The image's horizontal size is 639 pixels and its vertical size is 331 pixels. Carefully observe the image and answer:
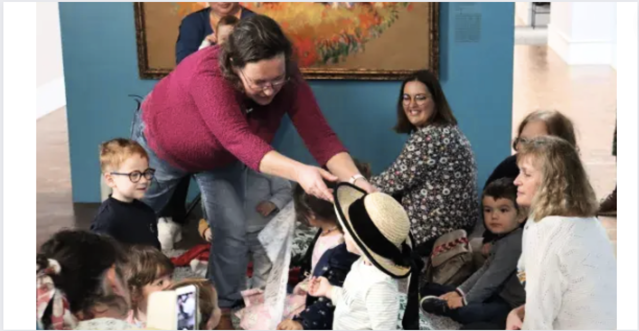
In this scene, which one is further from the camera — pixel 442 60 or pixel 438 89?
pixel 442 60

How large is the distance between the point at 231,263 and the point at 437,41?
1.46m

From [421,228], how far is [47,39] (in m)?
3.68

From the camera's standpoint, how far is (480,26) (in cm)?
391

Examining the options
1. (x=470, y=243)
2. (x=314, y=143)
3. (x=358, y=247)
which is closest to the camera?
(x=358, y=247)

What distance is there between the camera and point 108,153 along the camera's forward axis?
274 centimetres

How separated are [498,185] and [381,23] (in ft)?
3.33

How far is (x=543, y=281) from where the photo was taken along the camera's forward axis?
2.67 m

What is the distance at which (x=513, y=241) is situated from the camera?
3.24 meters

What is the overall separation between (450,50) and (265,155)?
64.2 inches

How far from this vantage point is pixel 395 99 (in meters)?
4.07

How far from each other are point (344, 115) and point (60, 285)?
184 centimetres

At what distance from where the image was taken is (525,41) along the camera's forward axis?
1076 cm

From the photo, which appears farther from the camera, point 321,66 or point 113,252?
point 321,66

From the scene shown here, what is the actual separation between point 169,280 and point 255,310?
36 centimetres

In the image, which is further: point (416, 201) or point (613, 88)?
point (613, 88)

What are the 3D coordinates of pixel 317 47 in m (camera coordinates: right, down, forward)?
(-0.01, -0.51, 4.12)

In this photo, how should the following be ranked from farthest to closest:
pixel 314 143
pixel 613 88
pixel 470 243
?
pixel 613 88, pixel 470 243, pixel 314 143

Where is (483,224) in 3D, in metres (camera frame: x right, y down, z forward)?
(0.62, 0.22, 3.56)

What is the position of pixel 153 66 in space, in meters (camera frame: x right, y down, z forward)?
(-0.71, -0.42, 4.04)

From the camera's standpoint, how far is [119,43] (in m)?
3.94

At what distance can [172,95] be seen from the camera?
2830 mm

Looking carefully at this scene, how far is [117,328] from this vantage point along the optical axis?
107 inches
